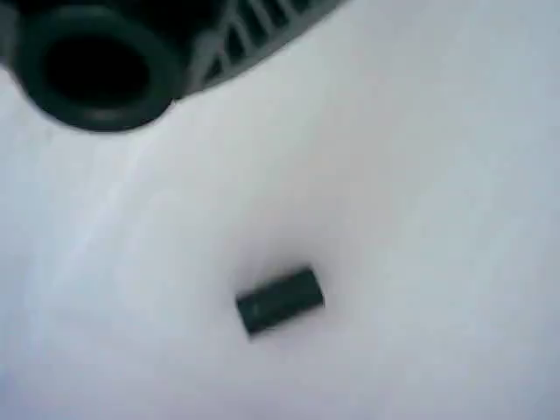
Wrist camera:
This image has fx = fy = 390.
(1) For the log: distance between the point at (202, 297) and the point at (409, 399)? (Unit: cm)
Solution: 18.1
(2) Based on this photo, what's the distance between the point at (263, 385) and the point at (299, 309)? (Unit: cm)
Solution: 6.3
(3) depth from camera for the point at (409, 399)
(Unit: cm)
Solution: 30.6
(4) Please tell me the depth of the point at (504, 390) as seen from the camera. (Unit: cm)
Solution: 31.0
